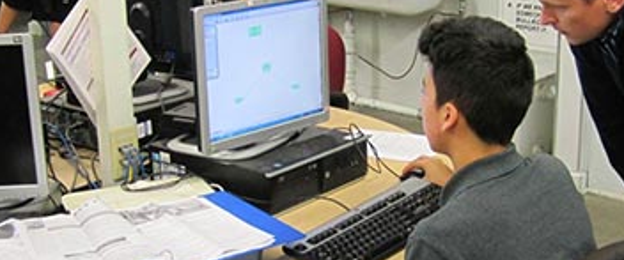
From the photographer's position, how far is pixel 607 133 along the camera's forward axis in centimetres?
217

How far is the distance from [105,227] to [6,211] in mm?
286

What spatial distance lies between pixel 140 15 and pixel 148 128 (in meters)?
0.41

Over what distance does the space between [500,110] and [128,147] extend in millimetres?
983

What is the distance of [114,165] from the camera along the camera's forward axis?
2.18m

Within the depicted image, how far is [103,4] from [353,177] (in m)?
0.72

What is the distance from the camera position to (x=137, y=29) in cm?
263

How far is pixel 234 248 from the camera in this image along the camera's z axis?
69.1 inches

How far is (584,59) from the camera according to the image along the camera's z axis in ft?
6.63

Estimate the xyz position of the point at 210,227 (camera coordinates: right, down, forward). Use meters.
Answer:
(-0.20, 0.19, 1.84)

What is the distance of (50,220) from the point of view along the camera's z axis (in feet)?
6.09

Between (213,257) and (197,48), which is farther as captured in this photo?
(197,48)

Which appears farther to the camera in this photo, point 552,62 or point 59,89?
point 552,62

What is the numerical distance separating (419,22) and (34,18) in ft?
6.59

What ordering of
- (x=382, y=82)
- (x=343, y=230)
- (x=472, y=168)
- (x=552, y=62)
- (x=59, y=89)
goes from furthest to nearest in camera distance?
(x=382, y=82), (x=552, y=62), (x=59, y=89), (x=343, y=230), (x=472, y=168)

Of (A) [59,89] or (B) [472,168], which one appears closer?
(B) [472,168]

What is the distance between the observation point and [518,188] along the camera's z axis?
149cm

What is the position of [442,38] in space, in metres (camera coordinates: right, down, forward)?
(0.22, -0.16, 1.58)

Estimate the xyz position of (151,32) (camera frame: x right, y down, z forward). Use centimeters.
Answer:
(-45, -27, 262)

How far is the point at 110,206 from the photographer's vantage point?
6.47 feet

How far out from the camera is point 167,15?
2.59 meters

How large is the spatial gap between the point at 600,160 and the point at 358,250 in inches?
92.9

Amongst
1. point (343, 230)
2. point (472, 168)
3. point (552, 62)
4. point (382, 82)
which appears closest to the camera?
point (472, 168)
